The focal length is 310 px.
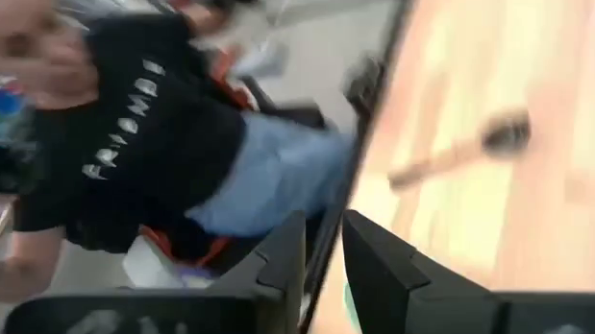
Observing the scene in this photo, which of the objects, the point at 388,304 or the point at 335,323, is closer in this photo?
the point at 388,304

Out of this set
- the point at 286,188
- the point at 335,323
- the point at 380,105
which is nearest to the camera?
the point at 335,323

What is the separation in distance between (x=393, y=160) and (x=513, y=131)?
0.138 m

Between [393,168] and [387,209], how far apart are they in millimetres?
57

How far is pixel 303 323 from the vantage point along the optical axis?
0.396m

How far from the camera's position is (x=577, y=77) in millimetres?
343

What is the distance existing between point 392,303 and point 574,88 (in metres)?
0.409

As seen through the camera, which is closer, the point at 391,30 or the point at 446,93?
the point at 446,93

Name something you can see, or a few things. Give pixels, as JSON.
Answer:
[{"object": "black T-shirt", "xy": [143, 148]}]

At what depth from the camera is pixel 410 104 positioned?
45.4cm

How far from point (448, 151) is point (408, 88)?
0.130 m

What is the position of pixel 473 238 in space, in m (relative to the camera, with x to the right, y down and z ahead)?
(0.186, 0.076, 0.329)

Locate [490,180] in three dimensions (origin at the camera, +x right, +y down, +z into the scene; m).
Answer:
(0.212, 0.015, 0.341)

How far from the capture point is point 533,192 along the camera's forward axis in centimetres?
31.5

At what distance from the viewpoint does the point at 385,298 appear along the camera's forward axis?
6.6cm

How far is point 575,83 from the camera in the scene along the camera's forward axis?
0.340 meters

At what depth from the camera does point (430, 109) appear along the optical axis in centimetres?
43.2

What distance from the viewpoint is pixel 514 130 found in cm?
34.9
